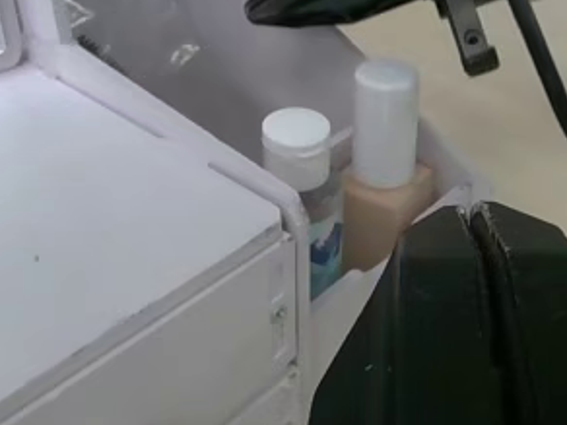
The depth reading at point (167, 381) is 198 mm.
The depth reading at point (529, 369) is 62 mm.
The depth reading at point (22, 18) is 276 mm.
